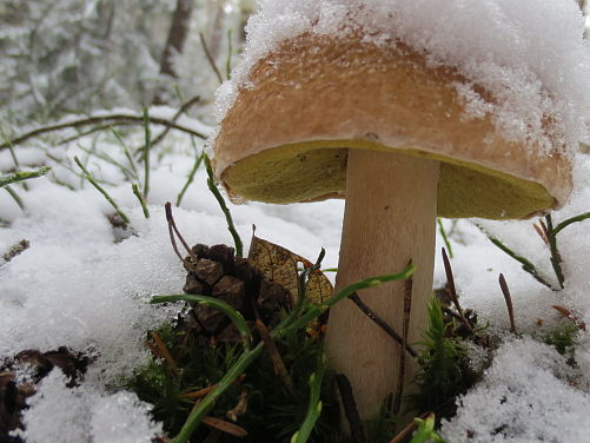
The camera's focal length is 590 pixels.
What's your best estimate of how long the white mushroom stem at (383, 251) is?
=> 3.6 in
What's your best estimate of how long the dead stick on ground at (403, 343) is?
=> 2.0 in
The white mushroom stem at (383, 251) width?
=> 1.3 in
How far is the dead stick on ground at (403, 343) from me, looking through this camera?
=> 7.6 in
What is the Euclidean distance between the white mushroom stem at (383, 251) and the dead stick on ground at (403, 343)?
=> 1.2 in
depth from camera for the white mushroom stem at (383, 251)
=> 8.0 in
